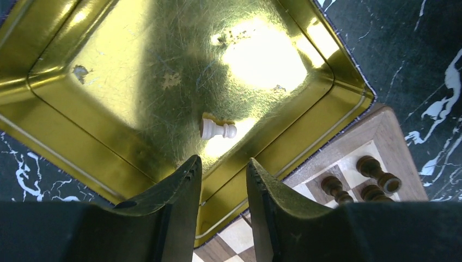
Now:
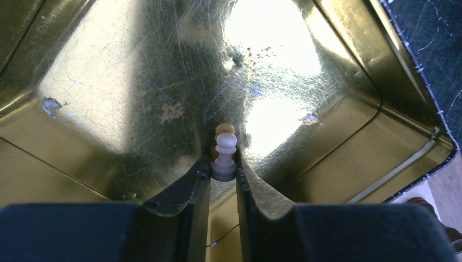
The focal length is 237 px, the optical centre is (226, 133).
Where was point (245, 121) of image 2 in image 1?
[229, 90]
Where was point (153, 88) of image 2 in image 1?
[158, 60]
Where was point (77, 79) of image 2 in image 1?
[102, 51]
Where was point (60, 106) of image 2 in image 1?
[87, 72]
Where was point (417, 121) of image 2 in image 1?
[354, 83]
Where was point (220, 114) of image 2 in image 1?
[209, 83]
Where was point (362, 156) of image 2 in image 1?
[319, 117]
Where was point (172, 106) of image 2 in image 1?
[172, 75]
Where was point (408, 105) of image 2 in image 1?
[345, 70]
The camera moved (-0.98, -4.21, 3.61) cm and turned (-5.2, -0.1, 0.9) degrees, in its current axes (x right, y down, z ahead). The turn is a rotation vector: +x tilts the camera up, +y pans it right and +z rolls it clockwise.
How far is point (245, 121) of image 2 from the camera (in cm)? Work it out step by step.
Match in image 1: (229, 90)
Lens distortion: small
Without the rotation = (229, 90) rotated by (5.2, 0.1, -0.9) degrees = (229, 67)
Disparity in y = 67 - 121 = -54 px
Pixels from centre = 67 - 133 = -66 px
Depth = (focal length * move down - pixels from centre * move ahead) / disparity = (237 * (-4.21) - (-66) * 3.61) / (-54) = (-997.77 - (-238.26)) / (-54) = -759.51 / (-54) = 14.1 cm
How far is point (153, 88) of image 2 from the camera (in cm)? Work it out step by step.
Match in image 1: (158, 60)
Lens distortion: small
Without the rotation = (158, 60) rotated by (5.2, 0.1, -0.9) degrees = (155, 37)
Disparity in y = 37 - 88 = -51 px
Pixels from centre = 37 - 133 = -96 px
Depth = (focal length * move down - pixels from centre * move ahead) / disparity = (237 * (-4.21) - (-96) * 3.61) / (-51) = (-997.77 - (-346.56)) / (-51) = -651.21 / (-51) = 12.8 cm
